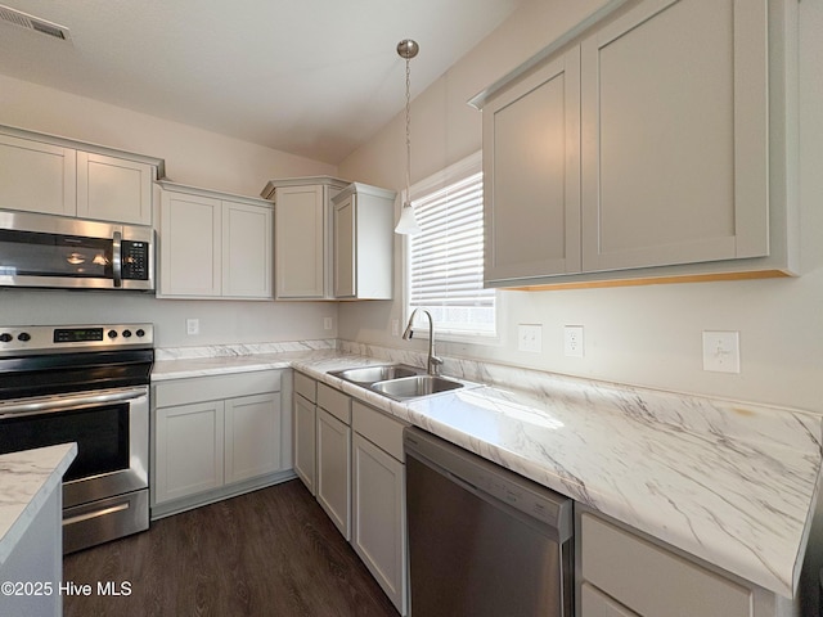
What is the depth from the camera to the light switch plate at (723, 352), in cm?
102.7
